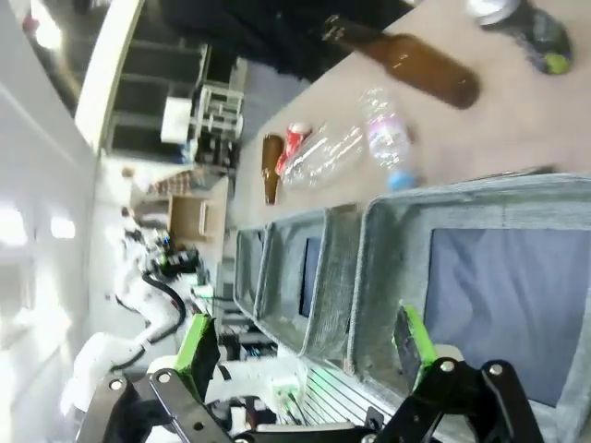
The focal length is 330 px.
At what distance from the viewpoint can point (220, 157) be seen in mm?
5019

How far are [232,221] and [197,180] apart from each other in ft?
3.214

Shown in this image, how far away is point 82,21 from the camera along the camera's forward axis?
3.758 meters

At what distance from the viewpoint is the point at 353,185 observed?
576mm

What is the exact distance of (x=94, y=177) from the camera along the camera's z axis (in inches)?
189.36

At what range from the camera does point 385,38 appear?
0.283 meters

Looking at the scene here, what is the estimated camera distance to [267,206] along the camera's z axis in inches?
39.51

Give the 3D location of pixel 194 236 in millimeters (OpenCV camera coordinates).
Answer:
(-848, 75, 2703)

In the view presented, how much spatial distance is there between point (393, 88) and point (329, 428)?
1.664ft

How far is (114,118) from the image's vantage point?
4966mm

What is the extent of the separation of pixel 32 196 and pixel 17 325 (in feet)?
4.173

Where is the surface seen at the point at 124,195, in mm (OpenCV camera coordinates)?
(-2805, -530, 4961)

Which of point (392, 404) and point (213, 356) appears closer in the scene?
point (213, 356)

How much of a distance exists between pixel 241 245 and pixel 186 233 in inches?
73.65

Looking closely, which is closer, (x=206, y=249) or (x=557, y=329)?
(x=557, y=329)

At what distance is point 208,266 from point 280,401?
64.33 inches

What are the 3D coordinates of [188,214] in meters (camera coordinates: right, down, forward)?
(-0.902, -0.110, 2.716)

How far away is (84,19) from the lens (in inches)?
148.04

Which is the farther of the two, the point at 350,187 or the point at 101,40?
the point at 101,40

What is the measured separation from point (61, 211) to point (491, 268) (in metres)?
4.470

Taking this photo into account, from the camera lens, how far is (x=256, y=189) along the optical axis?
3.714 ft

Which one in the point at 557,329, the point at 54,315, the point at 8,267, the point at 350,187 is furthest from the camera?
the point at 54,315

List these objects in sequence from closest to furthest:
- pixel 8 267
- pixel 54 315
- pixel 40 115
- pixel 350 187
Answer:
pixel 350 187, pixel 8 267, pixel 40 115, pixel 54 315
